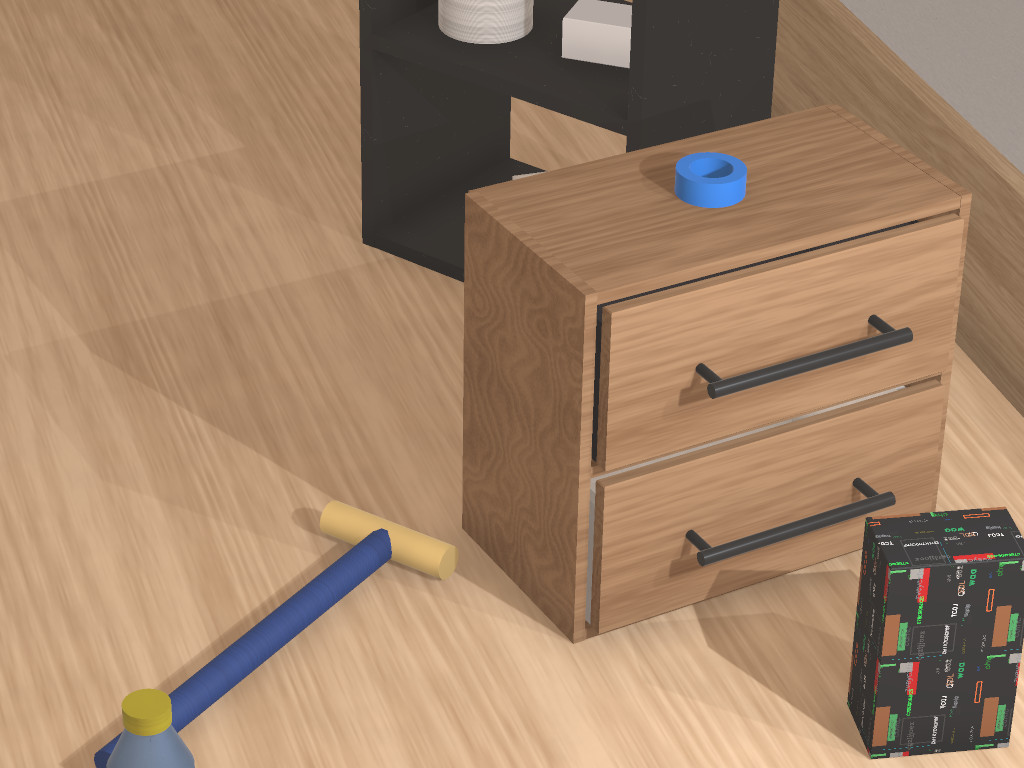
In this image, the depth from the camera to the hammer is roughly 200 cm.
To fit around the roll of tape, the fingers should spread 5 cm.
